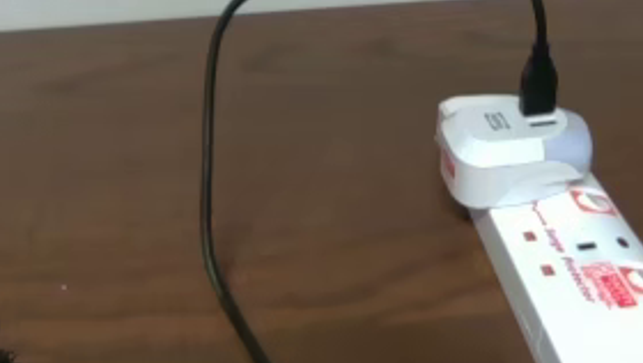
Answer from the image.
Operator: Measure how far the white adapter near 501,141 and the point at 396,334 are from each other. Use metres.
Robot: 0.100 m
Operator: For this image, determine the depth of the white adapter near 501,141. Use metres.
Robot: 0.341 m
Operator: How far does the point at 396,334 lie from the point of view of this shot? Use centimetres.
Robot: 32.1 cm
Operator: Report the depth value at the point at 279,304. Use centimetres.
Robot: 34.0 cm
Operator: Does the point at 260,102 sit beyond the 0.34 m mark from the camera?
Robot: yes
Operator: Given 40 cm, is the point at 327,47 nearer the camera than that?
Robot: no
